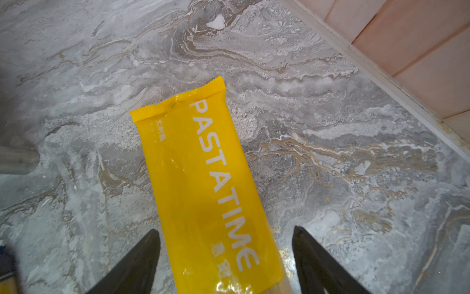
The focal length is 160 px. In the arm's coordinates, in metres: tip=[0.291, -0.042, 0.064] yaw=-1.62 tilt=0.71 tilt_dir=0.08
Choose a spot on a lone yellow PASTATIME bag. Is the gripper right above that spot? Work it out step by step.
Lone yellow PASTATIME bag: pixel (208, 178)
Spot straight below the gripper: (226, 225)
Error right in the image ≈ -0.014 m
Error up in the image ≈ 0.032 m
Image right, in the arm's axes = (cos(yaw), sin(yaw)) = (cos(-1.62), sin(-1.62)) = (-0.049, -0.999)
Image up, in the arm's axes = (-sin(yaw), cos(yaw)) = (0.999, -0.049)
Move = error right × image right + error up × image up = -0.014 × (-0.049, -0.999) + 0.032 × (0.999, -0.049) = (0.033, 0.012) m
Goal = tip + move = (0.291, -0.042) + (0.033, 0.012) = (0.324, -0.030) m
Distance to move = √(0.033² + 0.012²) = 0.035 m
Lined up (within 0.02 m)? 0.035 ≥ 0.02, so no
